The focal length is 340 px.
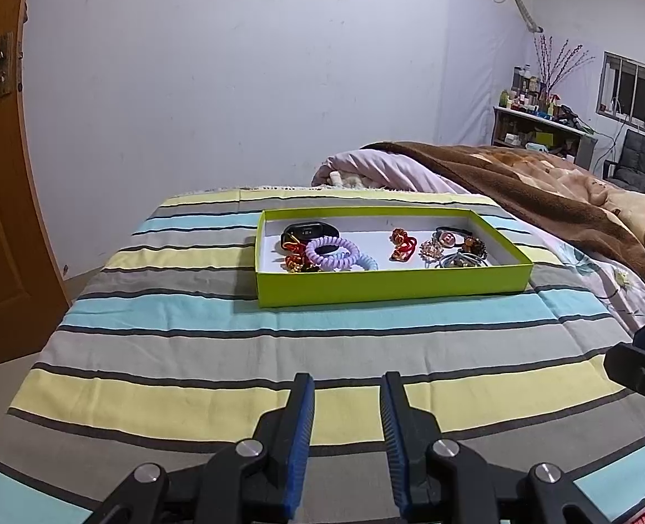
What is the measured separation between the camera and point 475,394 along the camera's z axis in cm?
20.8

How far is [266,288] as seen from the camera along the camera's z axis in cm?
28.2

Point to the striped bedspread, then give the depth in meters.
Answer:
(295, 352), 0.247 meters

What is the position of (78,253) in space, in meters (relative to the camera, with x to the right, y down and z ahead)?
(-0.989, -0.060, 1.127)

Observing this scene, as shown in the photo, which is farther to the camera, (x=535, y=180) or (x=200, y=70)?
(x=200, y=70)

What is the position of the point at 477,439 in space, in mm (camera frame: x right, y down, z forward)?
(95, 109, 175)

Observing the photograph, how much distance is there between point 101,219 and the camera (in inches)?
44.89

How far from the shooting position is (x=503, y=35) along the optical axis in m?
1.842

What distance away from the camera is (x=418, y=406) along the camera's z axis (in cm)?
20.3

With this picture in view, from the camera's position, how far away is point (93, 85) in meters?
0.908

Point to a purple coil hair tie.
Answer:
(331,252)

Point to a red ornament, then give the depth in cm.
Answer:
(402,245), 39.0 cm

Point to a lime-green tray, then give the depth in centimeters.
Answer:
(395, 288), 29.6 centimeters

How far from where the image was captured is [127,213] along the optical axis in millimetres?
1195

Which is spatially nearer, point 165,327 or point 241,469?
point 241,469

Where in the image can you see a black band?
(309,231)

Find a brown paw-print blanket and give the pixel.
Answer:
(628,224)

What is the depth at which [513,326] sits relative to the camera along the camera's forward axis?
273 millimetres

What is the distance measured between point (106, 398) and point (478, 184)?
0.808m

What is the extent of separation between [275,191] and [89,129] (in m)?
0.971

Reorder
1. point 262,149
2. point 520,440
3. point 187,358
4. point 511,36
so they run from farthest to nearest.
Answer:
point 511,36 → point 262,149 → point 187,358 → point 520,440

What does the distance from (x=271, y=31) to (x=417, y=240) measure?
48.83 inches

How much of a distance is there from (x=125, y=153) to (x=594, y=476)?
144.5cm
